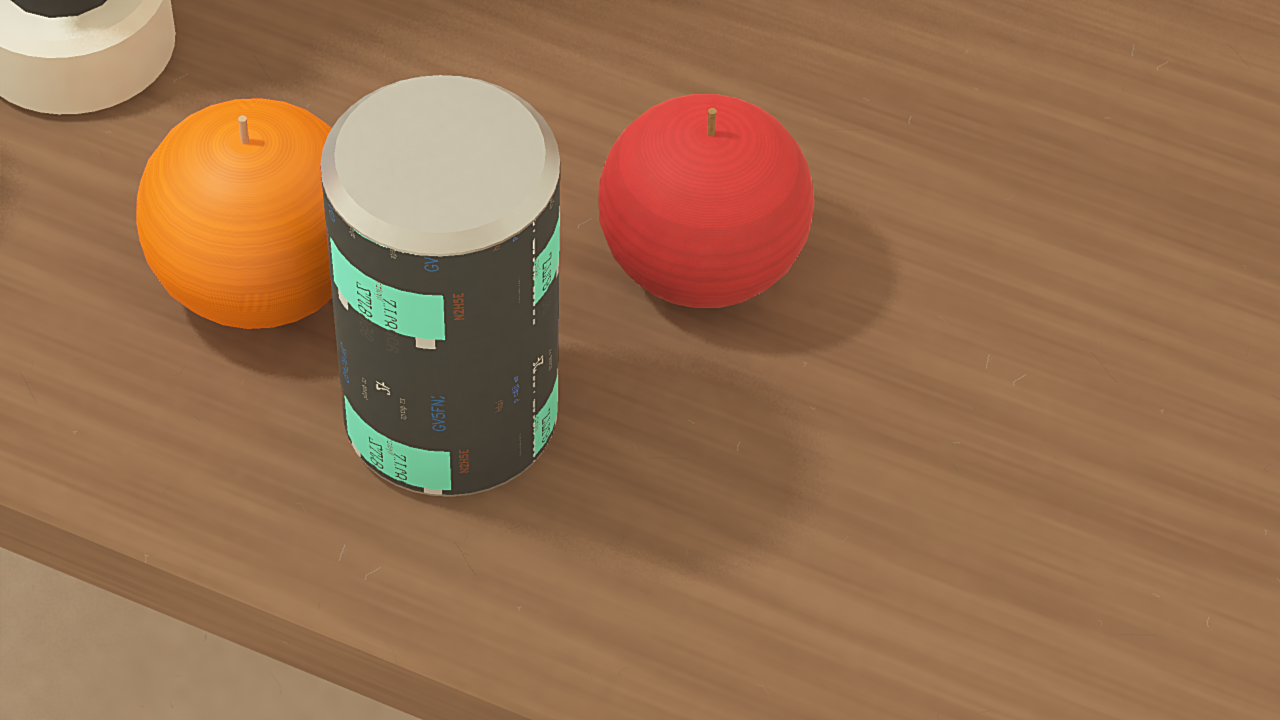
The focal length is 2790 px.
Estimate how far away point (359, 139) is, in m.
0.769
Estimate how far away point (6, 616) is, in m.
1.778
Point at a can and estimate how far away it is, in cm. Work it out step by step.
Position in the image: (445, 281)
Opposite edges: (332, 295), (558, 275)
Span in the image = √((558 − 332)² + (295 − 275)²) = 227 px
Physical span ≈ 6.4 cm
Distance from the camera = focal length × physical span / span in the image = 2790 × 6.4 / 227 = 78.7 cm
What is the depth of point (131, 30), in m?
0.917
